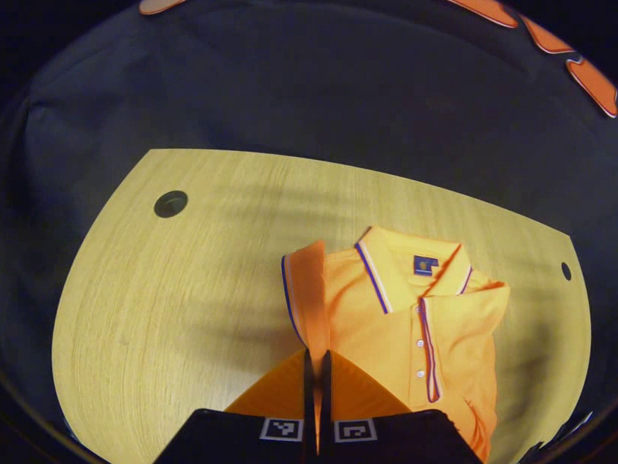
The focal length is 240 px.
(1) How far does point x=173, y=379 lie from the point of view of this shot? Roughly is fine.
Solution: 7 inches
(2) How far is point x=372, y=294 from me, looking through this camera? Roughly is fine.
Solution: 10 inches
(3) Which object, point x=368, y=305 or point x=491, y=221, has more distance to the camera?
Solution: point x=491, y=221
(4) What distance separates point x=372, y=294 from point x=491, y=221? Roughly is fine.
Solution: 13 inches
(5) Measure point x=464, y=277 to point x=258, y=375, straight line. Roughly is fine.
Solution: 12 inches
